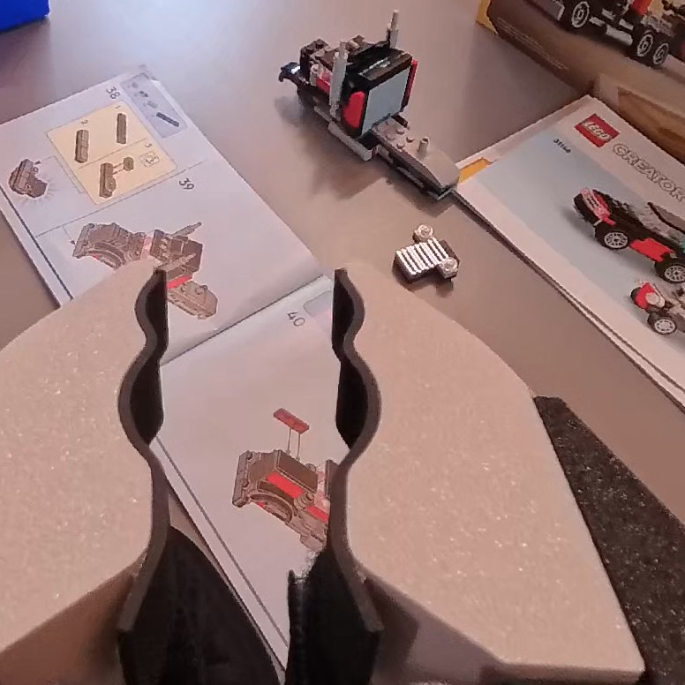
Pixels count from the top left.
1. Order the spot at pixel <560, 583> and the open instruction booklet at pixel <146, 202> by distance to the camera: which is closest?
The spot at pixel <560, 583>
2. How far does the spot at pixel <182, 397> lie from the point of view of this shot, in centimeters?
33.3 centimeters
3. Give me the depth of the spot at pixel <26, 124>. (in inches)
16.0 inches
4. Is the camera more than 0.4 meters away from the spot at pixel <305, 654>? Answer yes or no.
No
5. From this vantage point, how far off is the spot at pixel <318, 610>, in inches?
11.3 inches
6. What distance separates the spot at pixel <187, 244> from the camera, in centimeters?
37.7 centimeters
